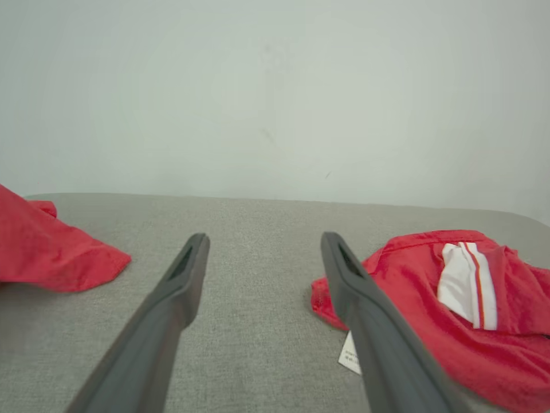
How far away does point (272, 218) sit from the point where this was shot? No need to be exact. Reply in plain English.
41 cm from the camera.

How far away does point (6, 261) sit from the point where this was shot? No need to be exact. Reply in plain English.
19 cm from the camera.

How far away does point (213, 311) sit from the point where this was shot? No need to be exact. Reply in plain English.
24 cm from the camera.

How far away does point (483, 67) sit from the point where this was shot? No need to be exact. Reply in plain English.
67 cm from the camera.

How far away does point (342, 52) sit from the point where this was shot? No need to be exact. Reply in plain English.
60 cm from the camera.

